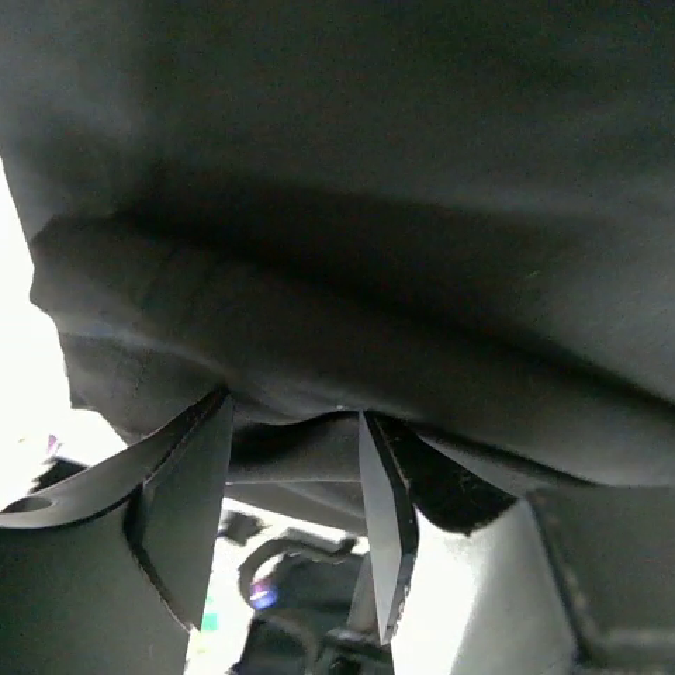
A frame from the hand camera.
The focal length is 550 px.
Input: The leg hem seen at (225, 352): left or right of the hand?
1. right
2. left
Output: 2.
